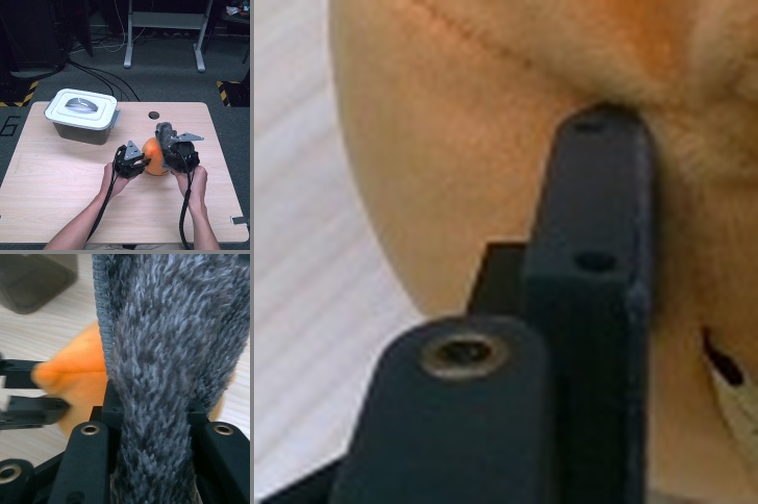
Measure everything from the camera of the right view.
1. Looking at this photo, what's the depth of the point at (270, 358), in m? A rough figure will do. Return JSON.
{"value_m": 0.21}
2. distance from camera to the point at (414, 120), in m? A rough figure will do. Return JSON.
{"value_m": 0.10}
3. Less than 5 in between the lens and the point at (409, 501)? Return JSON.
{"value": true}
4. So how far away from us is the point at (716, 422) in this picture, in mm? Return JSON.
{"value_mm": 101}
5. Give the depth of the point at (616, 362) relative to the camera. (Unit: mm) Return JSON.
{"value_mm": 74}
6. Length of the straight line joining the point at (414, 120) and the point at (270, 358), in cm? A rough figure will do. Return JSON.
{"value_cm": 12}
